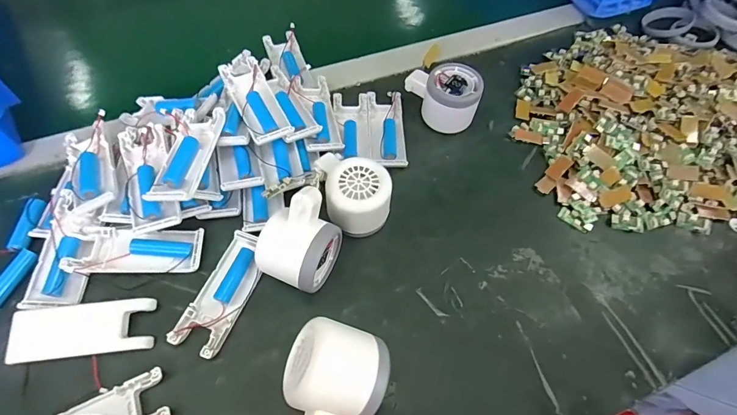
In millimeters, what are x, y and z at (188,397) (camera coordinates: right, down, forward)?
(-138, 146, 303)

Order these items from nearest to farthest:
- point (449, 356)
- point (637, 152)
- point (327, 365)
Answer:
point (327, 365), point (449, 356), point (637, 152)

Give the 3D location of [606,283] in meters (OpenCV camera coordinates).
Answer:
(0.215, 0.069, 0.357)

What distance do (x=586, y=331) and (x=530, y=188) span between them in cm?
14.6

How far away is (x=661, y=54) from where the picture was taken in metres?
0.47

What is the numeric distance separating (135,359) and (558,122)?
47.2 centimetres

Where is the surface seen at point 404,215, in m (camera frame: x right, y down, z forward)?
(0.036, 0.008, 0.389)

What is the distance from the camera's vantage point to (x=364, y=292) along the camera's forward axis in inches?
13.67

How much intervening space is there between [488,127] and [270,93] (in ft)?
0.80

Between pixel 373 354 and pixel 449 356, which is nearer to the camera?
pixel 373 354

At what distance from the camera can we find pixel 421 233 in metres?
0.38

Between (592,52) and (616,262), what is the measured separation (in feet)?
0.92

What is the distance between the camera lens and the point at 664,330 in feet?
1.09

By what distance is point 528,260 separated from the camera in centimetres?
36.6

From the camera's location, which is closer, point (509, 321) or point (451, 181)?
point (509, 321)

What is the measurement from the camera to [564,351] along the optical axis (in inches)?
12.74

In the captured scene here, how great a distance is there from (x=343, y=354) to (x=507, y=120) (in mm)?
332

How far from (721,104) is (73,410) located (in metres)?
0.67

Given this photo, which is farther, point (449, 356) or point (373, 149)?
point (373, 149)

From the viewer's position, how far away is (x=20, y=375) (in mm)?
297

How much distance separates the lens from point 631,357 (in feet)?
1.05

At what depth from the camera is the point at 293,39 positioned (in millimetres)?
493

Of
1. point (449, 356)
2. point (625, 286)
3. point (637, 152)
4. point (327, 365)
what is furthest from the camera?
point (637, 152)
